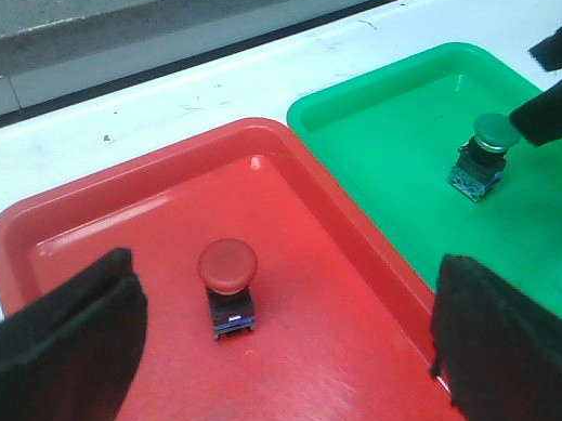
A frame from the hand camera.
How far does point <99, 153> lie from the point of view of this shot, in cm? 49.4 centimetres.
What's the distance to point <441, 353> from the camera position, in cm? 10.9 centimetres.
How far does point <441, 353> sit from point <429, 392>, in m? 0.282 metres.
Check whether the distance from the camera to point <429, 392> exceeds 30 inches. Nope.
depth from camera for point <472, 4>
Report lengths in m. 0.692 metres.
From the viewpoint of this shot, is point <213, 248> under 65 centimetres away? Yep.
